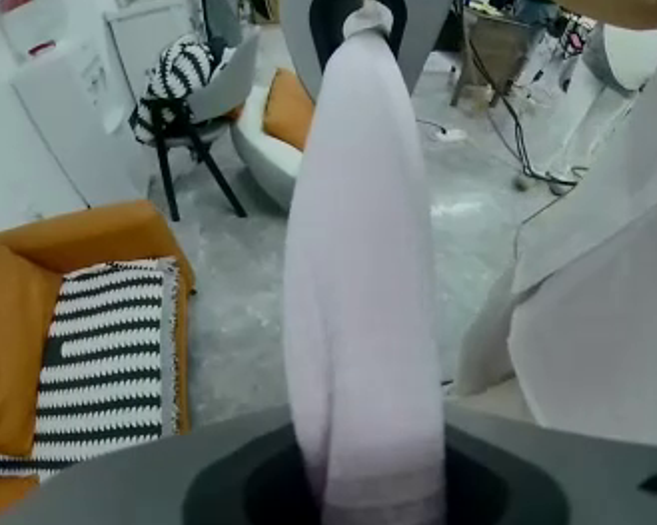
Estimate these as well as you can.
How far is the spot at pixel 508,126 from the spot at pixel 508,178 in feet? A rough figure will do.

~2 ft

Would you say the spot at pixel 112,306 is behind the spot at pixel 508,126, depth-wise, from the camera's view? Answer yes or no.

No

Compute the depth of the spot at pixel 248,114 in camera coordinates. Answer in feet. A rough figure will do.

Depth: 4 ft.

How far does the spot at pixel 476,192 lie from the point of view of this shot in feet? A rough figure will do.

Around 5 ft.

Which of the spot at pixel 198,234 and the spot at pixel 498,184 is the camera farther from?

The spot at pixel 498,184, it's more distant.

